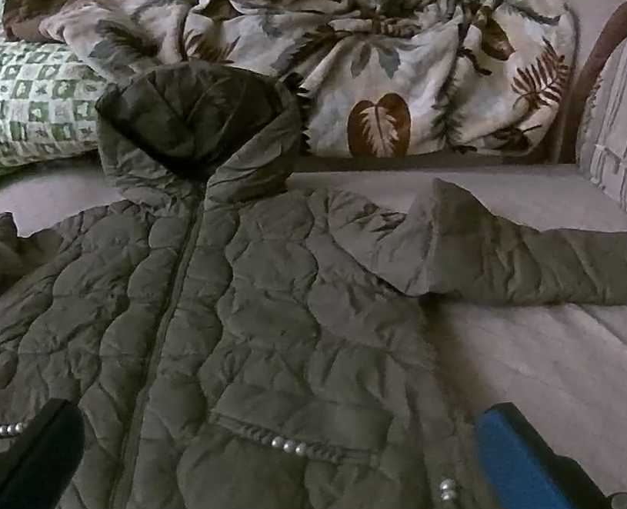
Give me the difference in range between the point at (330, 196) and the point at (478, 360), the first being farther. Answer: Roughly 22.8cm.
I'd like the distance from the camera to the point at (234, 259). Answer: Roughly 55.8cm.
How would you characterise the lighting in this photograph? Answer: Dim and muted
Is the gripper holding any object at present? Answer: No, the gripper does not appear to be holding anything.
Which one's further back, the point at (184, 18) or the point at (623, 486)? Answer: The point at (184, 18).
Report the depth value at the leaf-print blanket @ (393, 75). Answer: Roughly 77.5cm.
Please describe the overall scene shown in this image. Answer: A dark, quilted, hooded jacket is spread out on a pale fabric surface, with one sleeve extended to the right. Behind it lie a blanket printed with leaves and a green-and-white patterned item. The tips of the gripper are visible at the lower left and lower right.
